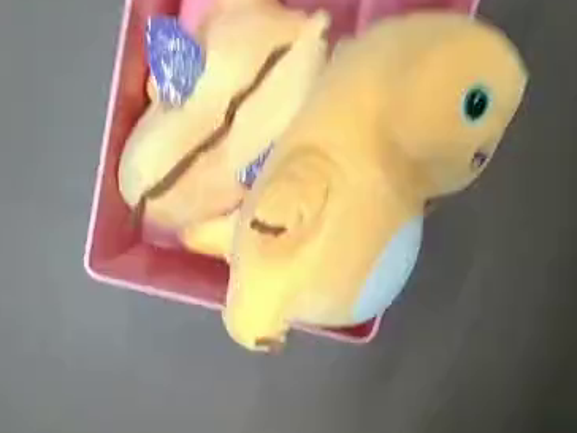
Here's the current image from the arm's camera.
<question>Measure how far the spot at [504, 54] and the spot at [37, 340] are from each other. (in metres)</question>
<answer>0.496 m.</answer>
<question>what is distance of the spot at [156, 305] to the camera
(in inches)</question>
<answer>23.4 in.</answer>
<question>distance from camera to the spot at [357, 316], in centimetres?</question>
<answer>42.1 cm.</answer>
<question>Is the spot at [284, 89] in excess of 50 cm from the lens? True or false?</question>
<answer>False.</answer>
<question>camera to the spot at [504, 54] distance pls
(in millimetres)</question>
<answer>375 mm.</answer>
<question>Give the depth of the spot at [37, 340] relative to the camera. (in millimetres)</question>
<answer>604 mm.</answer>
